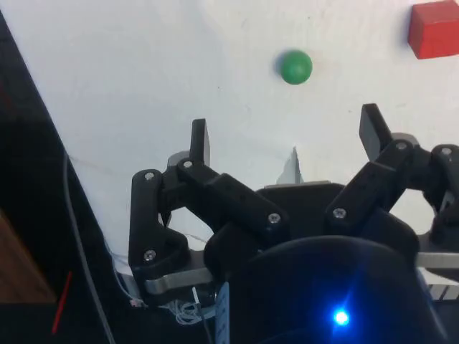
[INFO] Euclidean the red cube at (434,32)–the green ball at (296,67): 6.4 inches
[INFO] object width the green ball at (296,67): 1.6 inches
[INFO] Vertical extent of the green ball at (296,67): 1.6 inches
